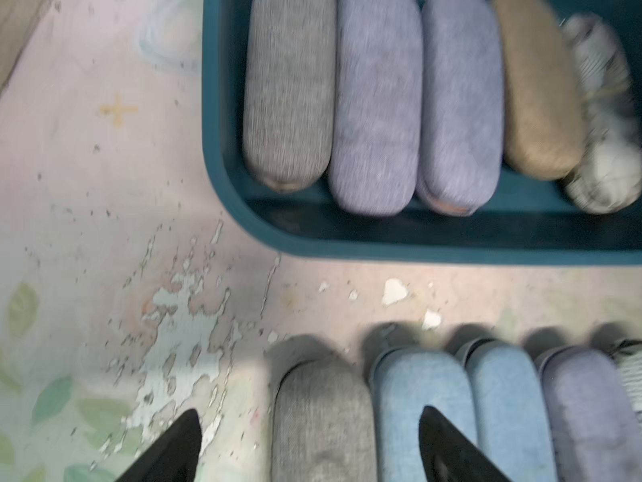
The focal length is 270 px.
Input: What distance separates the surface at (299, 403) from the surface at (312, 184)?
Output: 133 mm
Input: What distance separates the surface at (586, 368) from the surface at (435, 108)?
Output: 196 mm
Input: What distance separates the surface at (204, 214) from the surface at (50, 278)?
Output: 97 mm
